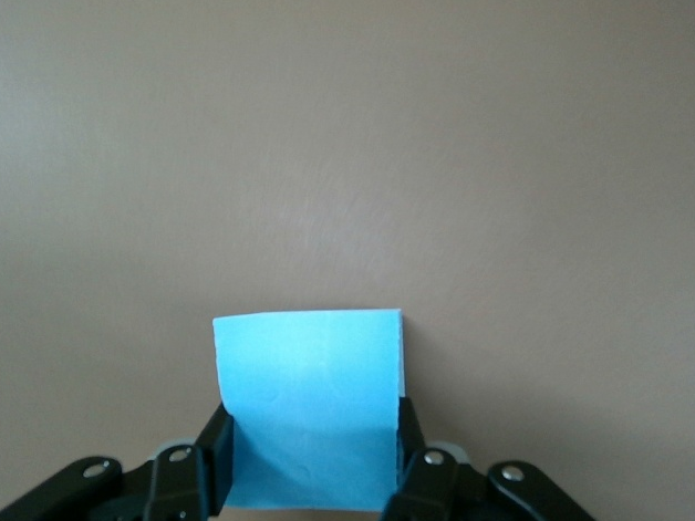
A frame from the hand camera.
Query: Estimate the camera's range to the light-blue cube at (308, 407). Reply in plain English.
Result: Estimated at 14 centimeters.
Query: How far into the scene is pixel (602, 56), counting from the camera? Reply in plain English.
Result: Estimated at 20 centimeters.
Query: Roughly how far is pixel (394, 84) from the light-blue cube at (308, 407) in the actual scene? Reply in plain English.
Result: It's about 16 centimeters.
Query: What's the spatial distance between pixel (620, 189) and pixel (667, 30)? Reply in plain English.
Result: Straight line: 8 centimeters.
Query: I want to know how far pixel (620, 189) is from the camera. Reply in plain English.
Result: Close to 20 centimeters.
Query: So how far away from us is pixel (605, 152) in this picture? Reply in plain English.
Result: Depth: 20 centimeters.
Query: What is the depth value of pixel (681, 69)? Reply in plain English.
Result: It's roughly 20 centimeters from the lens.
